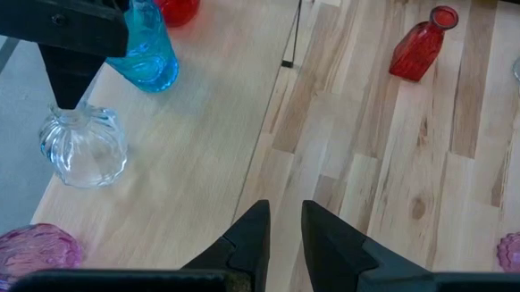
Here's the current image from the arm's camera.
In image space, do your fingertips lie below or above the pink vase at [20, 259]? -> Above
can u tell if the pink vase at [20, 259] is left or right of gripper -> Left
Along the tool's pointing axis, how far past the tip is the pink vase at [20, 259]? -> 8.7 centimeters
